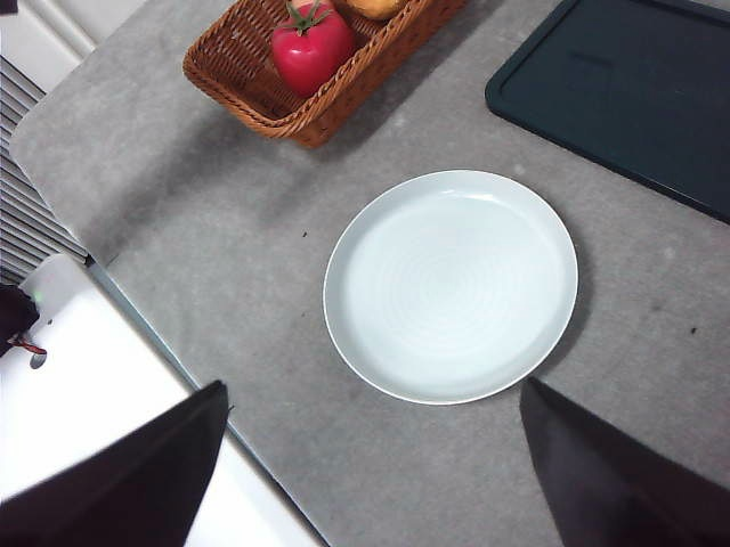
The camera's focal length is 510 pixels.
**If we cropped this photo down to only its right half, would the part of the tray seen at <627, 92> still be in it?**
Yes.

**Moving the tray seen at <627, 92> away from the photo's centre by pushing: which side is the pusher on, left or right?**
Left.

